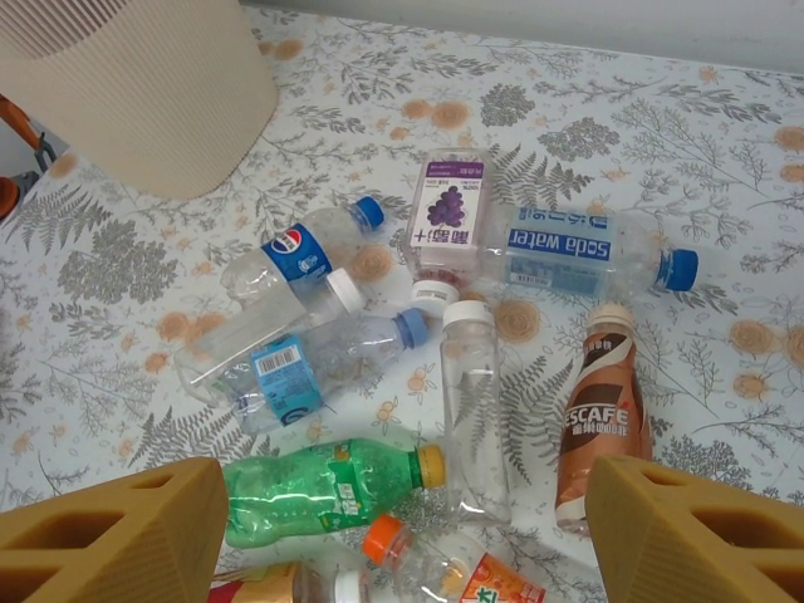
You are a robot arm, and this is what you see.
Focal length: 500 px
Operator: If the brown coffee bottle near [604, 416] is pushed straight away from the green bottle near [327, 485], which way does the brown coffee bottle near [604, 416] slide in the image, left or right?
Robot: right
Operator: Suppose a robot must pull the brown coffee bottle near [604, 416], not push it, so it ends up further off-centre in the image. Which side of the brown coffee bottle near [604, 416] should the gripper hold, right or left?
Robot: right
